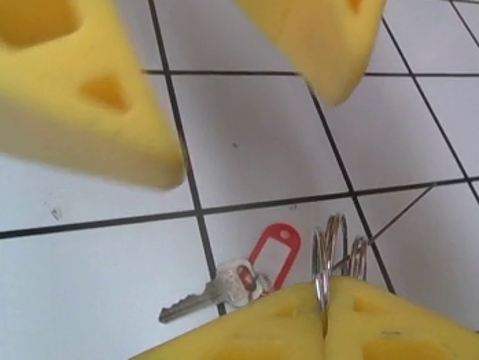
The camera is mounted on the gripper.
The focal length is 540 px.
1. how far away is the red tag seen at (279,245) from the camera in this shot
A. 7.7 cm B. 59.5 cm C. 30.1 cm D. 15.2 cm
C. 30.1 cm
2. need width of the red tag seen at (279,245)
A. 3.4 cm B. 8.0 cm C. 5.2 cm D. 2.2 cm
D. 2.2 cm
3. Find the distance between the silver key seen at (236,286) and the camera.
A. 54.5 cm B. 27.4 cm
B. 27.4 cm
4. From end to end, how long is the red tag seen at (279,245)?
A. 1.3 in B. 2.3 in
A. 1.3 in
